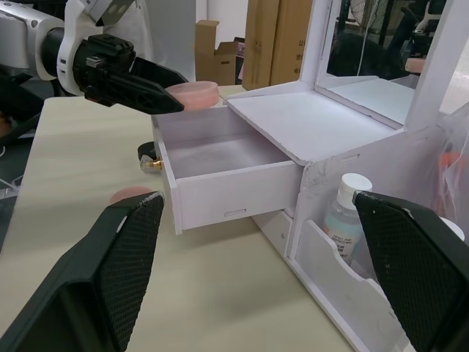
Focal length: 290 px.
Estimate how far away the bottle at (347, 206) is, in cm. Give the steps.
Physical size ≈ 6.5 cm
Edges: (339, 251), (353, 174)
Size in pixels = √((353 − 339)² + (251 − 174)²) = 78 px
Depth = focal length × physical size ÷ size in pixels = 290 × 6.5 ÷ 78 = 24.2 cm
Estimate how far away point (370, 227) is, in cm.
9.4
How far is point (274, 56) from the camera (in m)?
0.637
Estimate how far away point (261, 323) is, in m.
0.239
